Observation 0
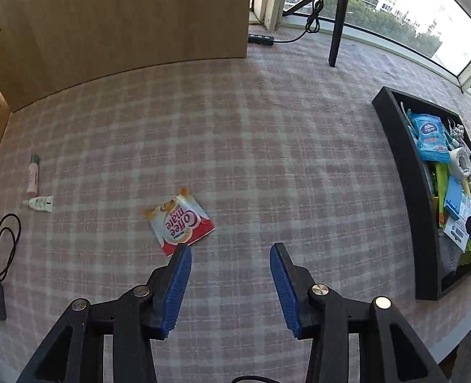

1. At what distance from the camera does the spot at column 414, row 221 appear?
Approximately 248 mm.
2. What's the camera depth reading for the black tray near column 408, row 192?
Approximately 266 mm.
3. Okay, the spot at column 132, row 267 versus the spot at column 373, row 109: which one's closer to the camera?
The spot at column 132, row 267.
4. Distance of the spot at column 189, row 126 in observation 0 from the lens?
Approximately 288 mm.
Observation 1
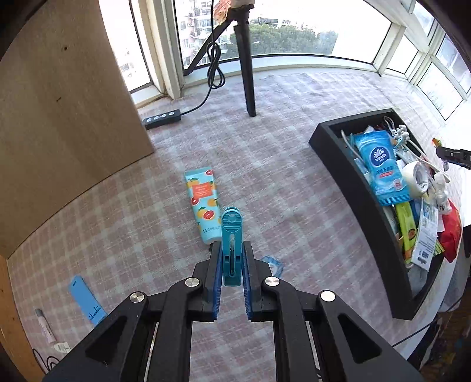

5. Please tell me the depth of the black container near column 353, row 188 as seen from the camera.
Approximately 220 mm.
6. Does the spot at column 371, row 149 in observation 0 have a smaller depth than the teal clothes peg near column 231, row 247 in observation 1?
No.
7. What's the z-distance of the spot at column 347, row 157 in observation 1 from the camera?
Approximately 223 mm.
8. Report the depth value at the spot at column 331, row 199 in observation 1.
Approximately 230 mm.
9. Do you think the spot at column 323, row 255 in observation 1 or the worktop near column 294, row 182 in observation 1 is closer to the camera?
The spot at column 323, row 255 in observation 1.
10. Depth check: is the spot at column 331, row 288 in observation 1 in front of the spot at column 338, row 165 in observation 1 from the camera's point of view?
Yes.
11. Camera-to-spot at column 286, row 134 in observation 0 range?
Approximately 289 mm.
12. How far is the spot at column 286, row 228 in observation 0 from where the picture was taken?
Approximately 248 mm.
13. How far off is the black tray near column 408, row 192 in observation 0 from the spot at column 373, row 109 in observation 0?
Approximately 162 mm.
